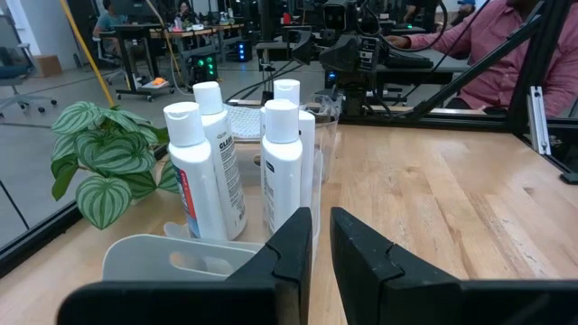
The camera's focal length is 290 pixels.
Question: Give the position of the small white squeeze bottle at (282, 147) in the camera frame (x right, y down, z forward), in centimetres.
Answer: [-0.8, -1.6, 24.5]

